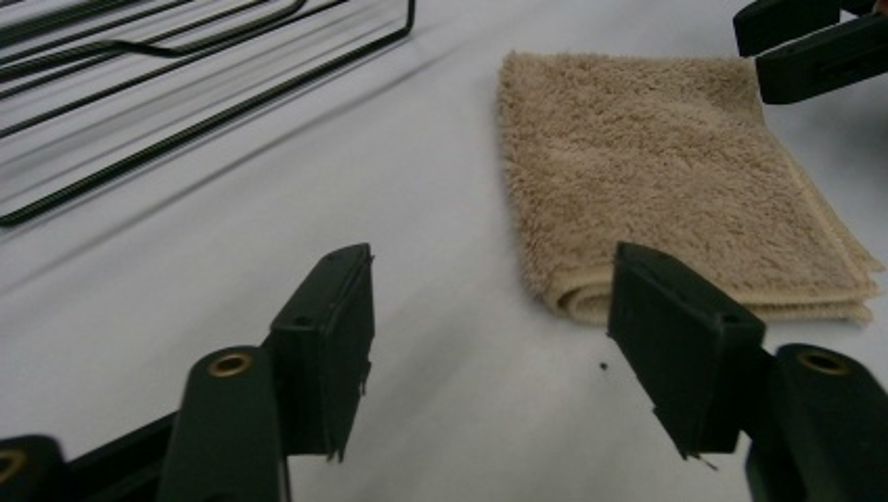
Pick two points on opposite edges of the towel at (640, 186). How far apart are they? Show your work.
Physical size ≈ 12.8 cm
Endpoints: (506, 187), (814, 185)
Size in the image = √((814 - 506)² + (187 - 185)²) = 308 px
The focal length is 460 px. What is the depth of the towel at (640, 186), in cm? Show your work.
Depth = focal length · physical size / size in the image = 460 · 12.8 / 308 = 19.1 cm
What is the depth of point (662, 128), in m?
0.197
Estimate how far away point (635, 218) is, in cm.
17.0
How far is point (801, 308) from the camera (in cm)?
15.8
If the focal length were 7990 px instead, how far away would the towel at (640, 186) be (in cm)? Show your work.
Depth = focal length · physical size / size in the image = 7990 · 12.8 / 308 = 332.1 cm
